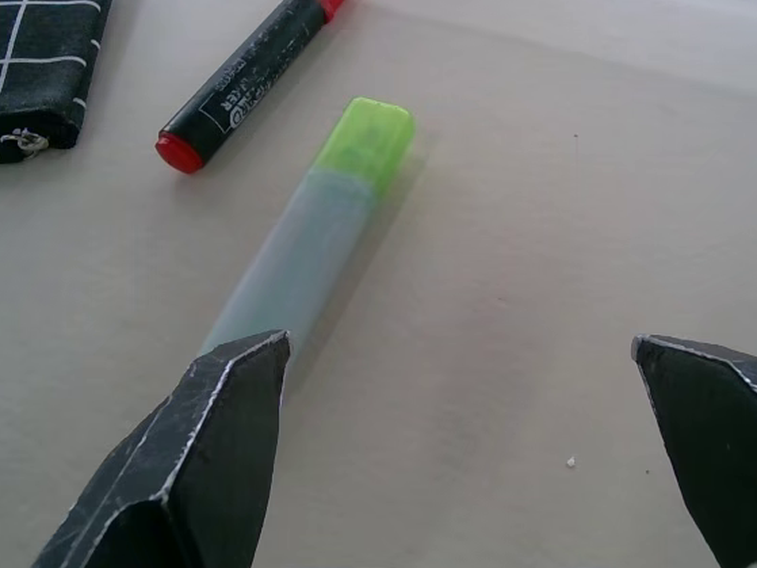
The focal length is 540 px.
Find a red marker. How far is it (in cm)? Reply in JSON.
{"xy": [202, 126], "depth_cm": 19.6}
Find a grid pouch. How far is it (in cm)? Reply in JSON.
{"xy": [52, 6], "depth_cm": 23.8}
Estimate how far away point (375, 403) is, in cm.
15.0
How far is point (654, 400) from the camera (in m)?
0.097
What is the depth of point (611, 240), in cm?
16.8
